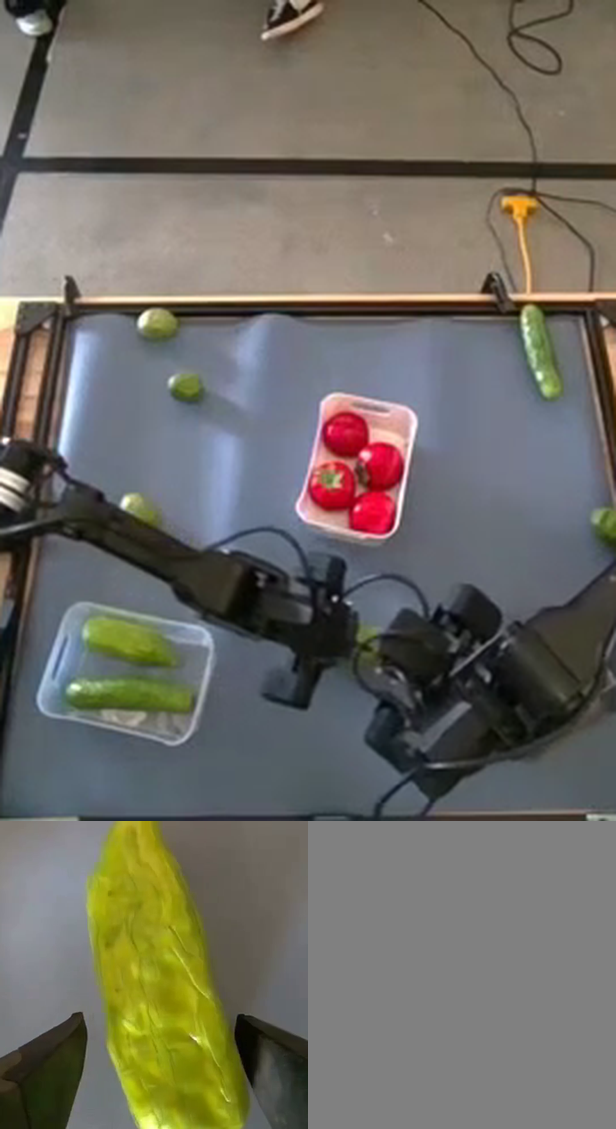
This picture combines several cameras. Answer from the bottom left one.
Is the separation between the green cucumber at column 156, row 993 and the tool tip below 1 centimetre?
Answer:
no
